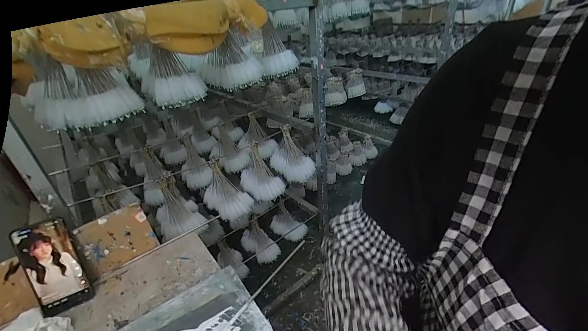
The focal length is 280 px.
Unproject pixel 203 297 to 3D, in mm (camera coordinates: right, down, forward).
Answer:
(-158, 231, 485)

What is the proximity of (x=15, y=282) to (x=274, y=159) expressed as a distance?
0.76 metres

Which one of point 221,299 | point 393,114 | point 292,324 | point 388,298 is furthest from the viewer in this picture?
point 393,114

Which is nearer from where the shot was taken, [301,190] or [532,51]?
[532,51]

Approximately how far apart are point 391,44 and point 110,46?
6.438 ft

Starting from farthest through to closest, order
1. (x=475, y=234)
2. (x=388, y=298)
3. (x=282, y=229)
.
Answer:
1. (x=282, y=229)
2. (x=388, y=298)
3. (x=475, y=234)

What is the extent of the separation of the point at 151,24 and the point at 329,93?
0.92 meters

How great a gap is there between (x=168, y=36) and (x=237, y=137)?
33.29 inches

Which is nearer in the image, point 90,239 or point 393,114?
point 90,239

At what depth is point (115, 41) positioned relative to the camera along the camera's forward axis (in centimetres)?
46.8

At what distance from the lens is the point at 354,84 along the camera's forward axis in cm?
144.4

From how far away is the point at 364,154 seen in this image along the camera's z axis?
164.4cm

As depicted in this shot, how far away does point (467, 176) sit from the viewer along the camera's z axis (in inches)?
7.82

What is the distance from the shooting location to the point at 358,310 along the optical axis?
0.29m

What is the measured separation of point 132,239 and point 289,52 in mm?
593

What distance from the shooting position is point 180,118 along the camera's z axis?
1.27 meters

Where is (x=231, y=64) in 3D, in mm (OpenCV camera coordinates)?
(-156, -249, 686)

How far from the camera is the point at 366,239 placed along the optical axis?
1.080 ft

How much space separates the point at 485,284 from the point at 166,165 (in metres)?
1.22

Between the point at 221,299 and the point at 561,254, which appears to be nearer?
the point at 561,254

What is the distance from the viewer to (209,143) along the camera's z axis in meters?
1.25

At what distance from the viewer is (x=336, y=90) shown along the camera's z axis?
1.38m

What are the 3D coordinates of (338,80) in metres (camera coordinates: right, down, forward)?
(0.231, -0.437, 1.427)
